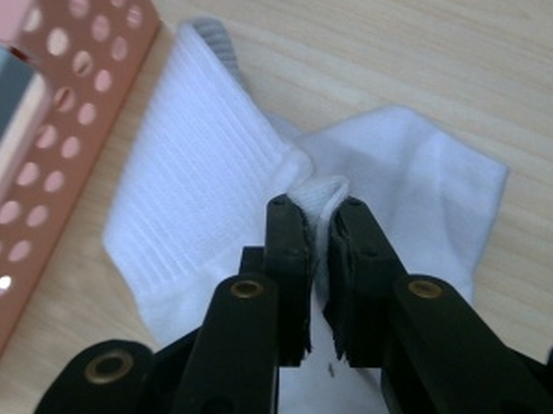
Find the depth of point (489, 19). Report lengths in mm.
Roughly 174 millimetres.

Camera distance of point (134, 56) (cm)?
Roughly 17.6 centimetres.

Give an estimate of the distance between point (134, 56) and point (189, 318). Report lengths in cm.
Roughly 11.7 centimetres.

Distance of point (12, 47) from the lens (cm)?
Roughly 10.3 centimetres.

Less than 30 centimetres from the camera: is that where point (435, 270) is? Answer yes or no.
Yes.

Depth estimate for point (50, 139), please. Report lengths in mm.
Roughly 147 millimetres.

